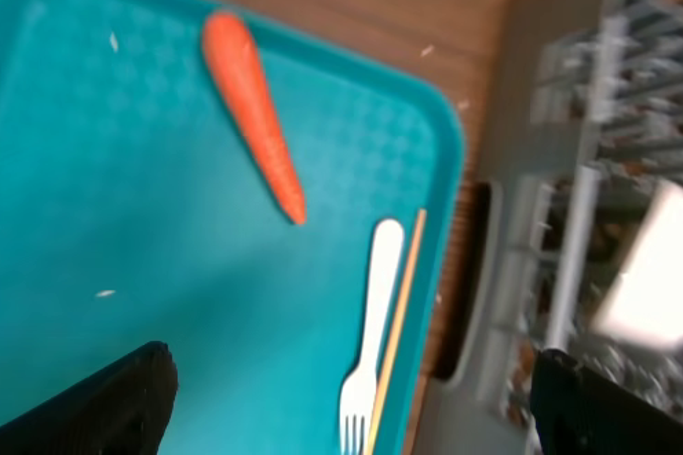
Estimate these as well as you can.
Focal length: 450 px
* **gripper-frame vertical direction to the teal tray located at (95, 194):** Down.
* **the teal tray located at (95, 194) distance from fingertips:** 22.8 centimeters.
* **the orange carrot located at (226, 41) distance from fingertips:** 22.2 centimeters.
